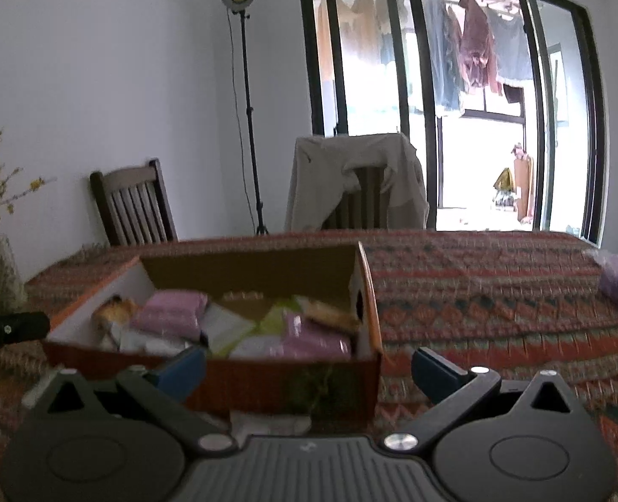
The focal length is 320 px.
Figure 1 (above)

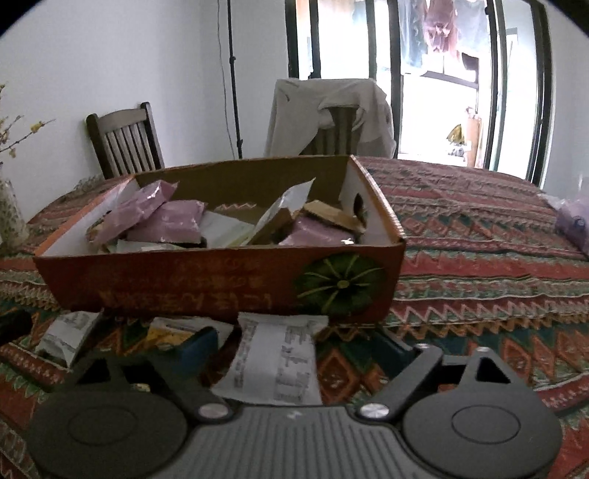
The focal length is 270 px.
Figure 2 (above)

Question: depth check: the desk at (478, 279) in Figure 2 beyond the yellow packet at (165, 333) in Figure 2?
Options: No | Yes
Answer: Yes

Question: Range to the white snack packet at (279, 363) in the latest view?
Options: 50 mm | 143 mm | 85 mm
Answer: 143 mm

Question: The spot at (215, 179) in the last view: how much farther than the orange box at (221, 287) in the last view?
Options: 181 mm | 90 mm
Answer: 181 mm

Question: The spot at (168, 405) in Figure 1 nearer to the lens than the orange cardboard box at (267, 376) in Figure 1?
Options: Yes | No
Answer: Yes

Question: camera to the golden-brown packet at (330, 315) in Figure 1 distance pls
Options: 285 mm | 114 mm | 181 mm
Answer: 285 mm

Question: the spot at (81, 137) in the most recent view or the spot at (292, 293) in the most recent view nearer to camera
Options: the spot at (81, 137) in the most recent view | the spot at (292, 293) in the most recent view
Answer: the spot at (292, 293) in the most recent view

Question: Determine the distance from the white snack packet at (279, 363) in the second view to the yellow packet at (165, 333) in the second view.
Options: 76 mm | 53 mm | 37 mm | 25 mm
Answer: 76 mm

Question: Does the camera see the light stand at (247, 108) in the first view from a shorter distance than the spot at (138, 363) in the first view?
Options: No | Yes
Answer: No

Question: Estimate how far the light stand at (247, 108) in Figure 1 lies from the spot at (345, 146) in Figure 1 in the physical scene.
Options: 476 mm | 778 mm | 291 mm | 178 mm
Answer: 778 mm

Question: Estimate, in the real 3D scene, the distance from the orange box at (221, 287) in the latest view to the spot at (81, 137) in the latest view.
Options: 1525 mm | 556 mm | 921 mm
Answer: 921 mm

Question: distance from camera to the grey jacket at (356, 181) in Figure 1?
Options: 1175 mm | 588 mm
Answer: 1175 mm

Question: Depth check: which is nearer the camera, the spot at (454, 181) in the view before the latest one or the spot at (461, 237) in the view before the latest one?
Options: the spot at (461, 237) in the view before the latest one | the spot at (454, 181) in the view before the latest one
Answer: the spot at (461, 237) in the view before the latest one

